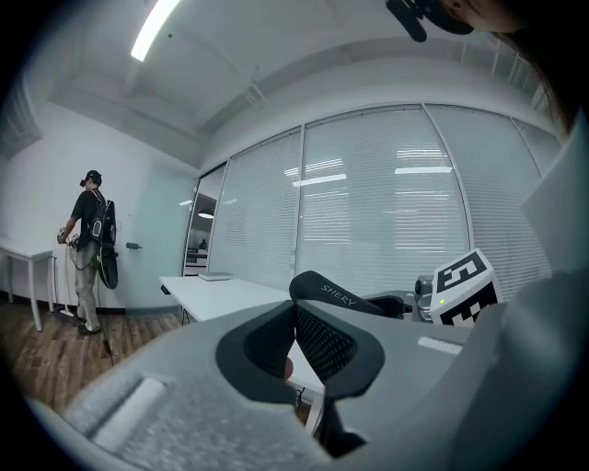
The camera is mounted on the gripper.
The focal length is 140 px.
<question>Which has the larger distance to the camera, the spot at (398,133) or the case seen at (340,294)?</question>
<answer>the spot at (398,133)</answer>
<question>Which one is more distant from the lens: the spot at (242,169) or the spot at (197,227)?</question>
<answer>the spot at (197,227)</answer>
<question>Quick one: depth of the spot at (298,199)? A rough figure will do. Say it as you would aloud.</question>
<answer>one hundred four centimetres</answer>
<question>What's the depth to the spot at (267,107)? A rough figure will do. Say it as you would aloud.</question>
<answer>one hundred fifty-eight centimetres</answer>
